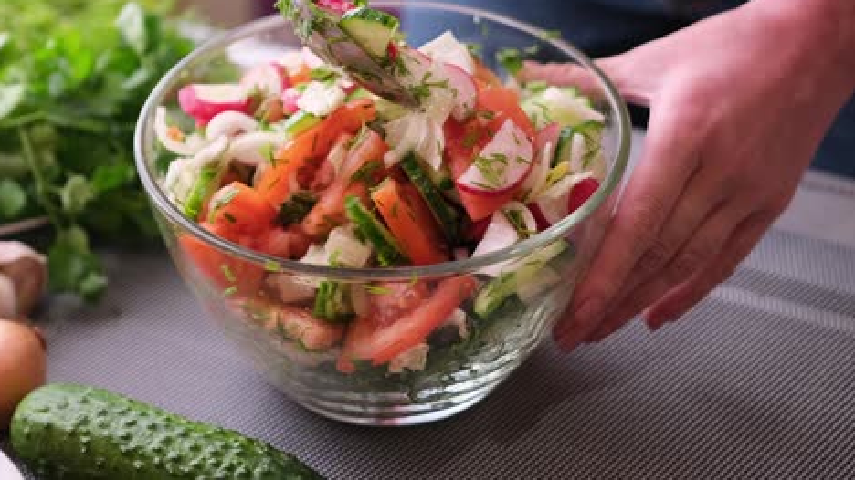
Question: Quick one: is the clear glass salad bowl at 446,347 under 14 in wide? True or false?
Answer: True

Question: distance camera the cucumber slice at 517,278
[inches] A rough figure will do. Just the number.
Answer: 28

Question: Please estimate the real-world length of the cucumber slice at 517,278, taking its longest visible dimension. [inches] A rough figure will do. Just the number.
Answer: 2

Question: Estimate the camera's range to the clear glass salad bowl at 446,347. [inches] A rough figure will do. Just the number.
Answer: 28

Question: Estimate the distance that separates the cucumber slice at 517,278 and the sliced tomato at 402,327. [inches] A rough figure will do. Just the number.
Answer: 2

